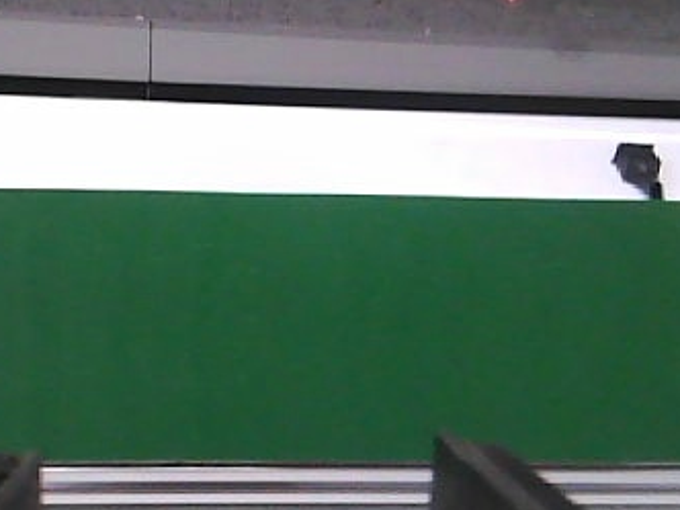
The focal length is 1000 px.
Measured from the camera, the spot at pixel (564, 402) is 0.380 meters away.
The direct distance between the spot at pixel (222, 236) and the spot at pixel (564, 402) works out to 0.152 meters.
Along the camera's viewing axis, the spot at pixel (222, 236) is 0.422 meters out.
